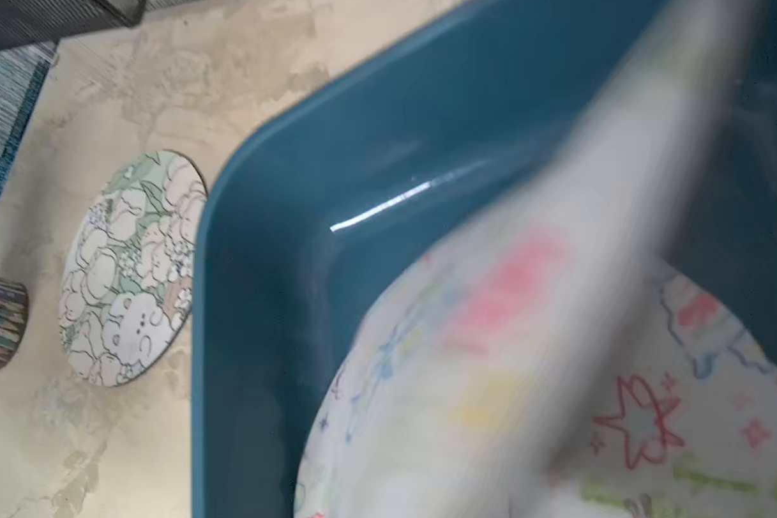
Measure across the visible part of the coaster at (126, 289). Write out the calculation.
Real size ≈ 18.3 cm
Opposite edges: (113, 385), (146, 154)
Apparent size = √((146 - 113)² + (385 - 154)²) = 233 px
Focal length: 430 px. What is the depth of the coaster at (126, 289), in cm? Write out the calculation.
Distance from the camera = focal length × real size / apparent size = 430 × 18.3 / 233 = 33.8 cm
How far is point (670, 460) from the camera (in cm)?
12.1
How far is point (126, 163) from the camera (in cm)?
38.6
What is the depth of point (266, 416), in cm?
20.2
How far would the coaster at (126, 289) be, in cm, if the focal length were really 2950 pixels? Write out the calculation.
Distance from the camera = focal length × real size / apparent size = 2950 × 18.3 / 233 = 231.7 cm
